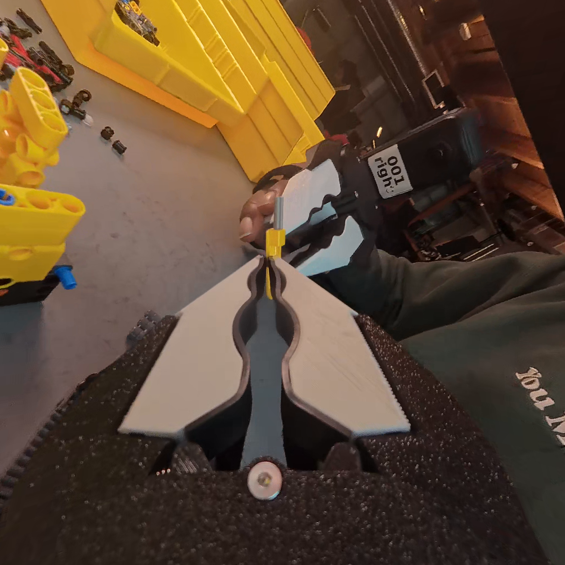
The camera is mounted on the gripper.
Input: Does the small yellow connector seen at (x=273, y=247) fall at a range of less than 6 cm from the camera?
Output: No
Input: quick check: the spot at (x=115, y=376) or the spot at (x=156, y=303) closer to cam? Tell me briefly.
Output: Should be the spot at (x=115, y=376).
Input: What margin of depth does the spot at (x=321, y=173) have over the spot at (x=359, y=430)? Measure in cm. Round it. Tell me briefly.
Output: Roughly 14 cm farther from the camera.
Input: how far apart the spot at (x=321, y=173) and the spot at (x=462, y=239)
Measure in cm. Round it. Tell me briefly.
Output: Approximately 415 cm.
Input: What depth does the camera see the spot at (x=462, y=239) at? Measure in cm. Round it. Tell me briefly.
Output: That's 375 cm.
